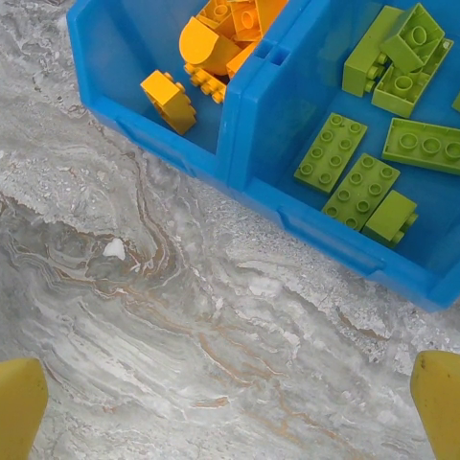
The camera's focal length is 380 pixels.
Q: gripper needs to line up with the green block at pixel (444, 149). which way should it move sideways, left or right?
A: right
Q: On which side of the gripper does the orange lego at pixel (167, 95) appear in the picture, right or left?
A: left
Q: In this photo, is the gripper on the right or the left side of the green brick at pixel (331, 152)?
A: left
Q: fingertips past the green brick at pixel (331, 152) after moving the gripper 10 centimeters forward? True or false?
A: false
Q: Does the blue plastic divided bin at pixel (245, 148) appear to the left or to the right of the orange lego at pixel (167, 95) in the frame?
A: right
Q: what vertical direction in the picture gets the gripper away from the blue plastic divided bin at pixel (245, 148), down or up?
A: down
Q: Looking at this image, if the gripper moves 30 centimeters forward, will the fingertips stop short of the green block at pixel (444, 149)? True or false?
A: false
